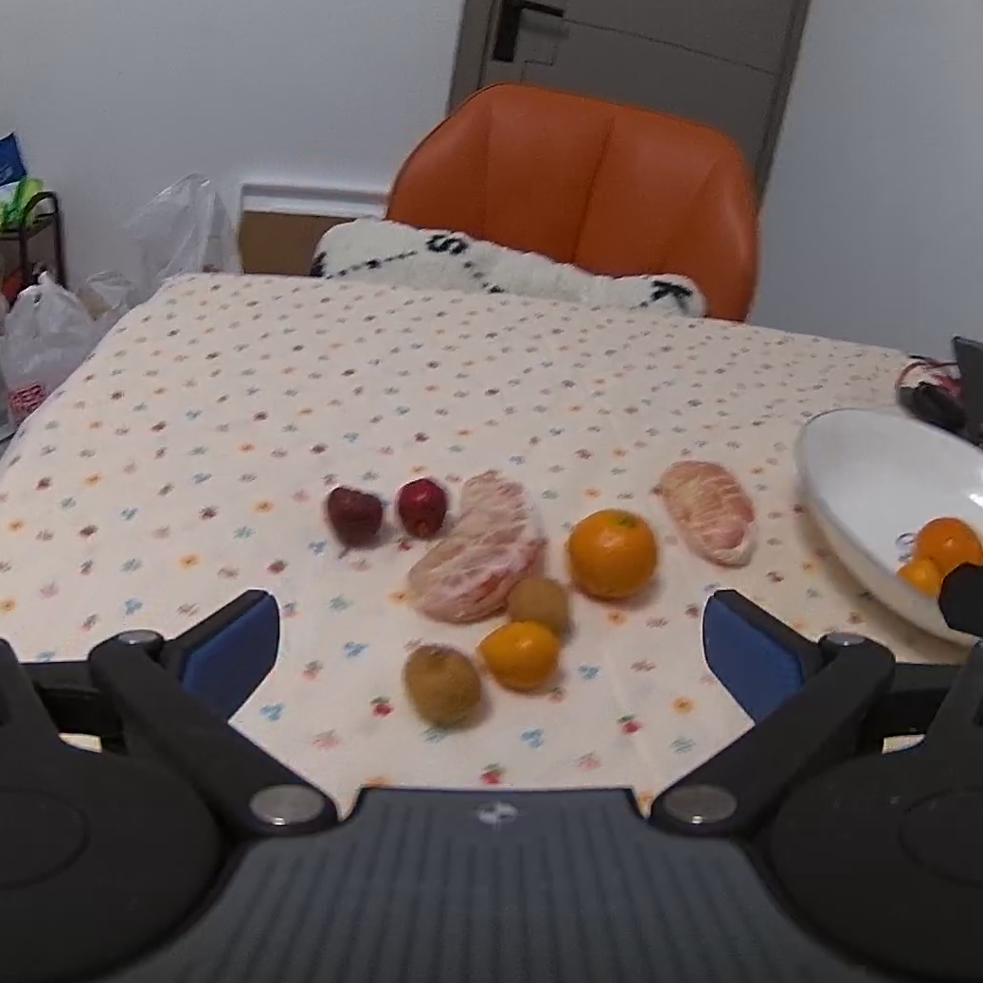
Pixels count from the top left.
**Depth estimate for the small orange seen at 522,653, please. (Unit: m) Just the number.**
0.236

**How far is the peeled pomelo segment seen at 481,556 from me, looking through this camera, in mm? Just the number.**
275

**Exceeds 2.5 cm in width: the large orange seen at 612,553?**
yes

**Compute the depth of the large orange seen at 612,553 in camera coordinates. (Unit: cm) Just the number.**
27.8

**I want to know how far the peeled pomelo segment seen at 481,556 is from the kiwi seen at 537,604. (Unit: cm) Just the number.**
3.3

